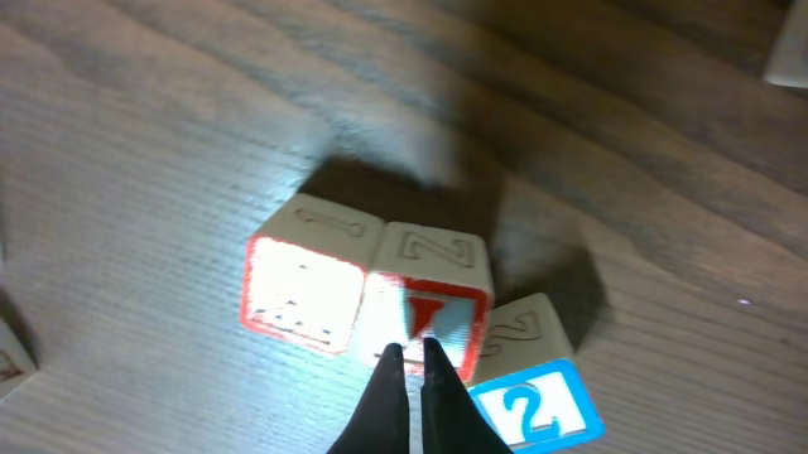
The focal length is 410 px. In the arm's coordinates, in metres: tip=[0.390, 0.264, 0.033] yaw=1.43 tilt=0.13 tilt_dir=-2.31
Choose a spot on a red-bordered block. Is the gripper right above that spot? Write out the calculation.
Red-bordered block: at (429, 296)
Going straight down, the gripper lands at: (414, 289)
Error right in the picture ≈ 0.007 m
Error up in the picture ≈ 0.014 m
Picture right, in the arm's axes = (cos(yaw), sin(yaw)) = (cos(1.43), sin(1.43)) = (0.140, 0.990)
Picture up, in the arm's axes = (-sin(yaw), cos(yaw)) = (-0.990, 0.140)
Move = error right · picture right + error up · picture up = 0.007 · (0.140, 0.990) + 0.014 · (-0.990, 0.140) = (-0.013, 0.009) m
Goal = tip + move = (0.390, 0.264) + (-0.013, 0.009) = (0.377, 0.273) m
Length of the move = √((-0.013)² + 0.009²) = 0.016 m
Lined up (within 0.02 m)? 0.016 < 0.02, so yes
